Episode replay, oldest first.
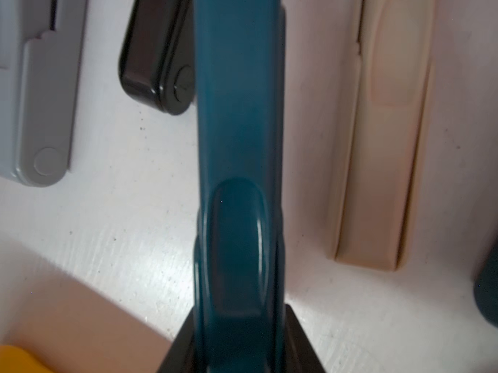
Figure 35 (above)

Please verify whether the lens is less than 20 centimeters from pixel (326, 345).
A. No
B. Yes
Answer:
B
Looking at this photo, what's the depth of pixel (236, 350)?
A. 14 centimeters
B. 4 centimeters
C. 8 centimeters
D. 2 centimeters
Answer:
C
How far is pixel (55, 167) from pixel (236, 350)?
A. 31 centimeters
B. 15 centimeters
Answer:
B
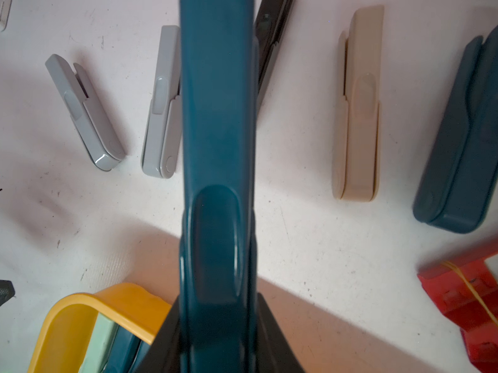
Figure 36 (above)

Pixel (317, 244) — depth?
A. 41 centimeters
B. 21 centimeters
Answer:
B
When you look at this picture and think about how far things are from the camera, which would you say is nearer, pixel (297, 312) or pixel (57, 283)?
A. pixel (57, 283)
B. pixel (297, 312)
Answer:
B
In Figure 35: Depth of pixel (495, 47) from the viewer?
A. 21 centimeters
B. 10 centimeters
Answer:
B
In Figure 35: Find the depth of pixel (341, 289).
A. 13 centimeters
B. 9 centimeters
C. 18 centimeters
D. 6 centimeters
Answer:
A
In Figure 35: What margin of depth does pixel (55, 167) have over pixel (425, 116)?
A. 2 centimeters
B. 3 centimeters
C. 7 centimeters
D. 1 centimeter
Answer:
C
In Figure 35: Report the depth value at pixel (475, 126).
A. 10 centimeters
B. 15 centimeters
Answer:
A
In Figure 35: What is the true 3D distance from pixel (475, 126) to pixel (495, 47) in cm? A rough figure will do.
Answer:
3 centimeters
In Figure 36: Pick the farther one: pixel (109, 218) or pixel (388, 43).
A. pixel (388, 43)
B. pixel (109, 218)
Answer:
B
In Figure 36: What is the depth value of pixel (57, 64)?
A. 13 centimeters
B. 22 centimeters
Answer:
B
